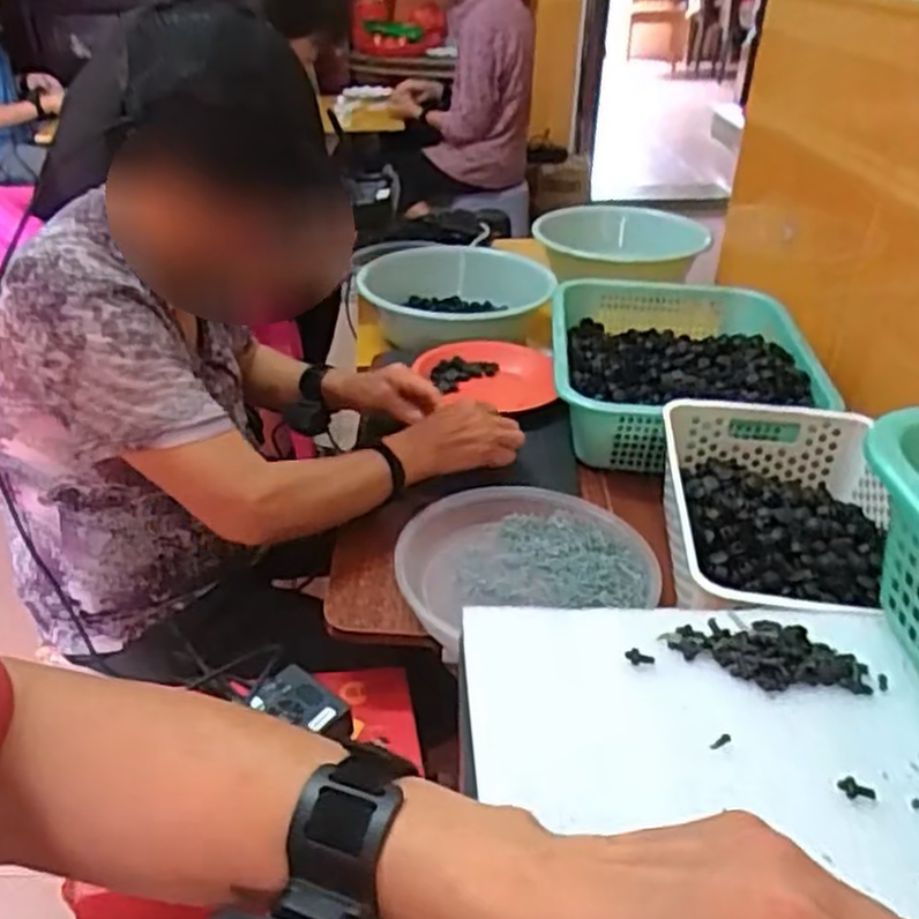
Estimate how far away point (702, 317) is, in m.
1.045
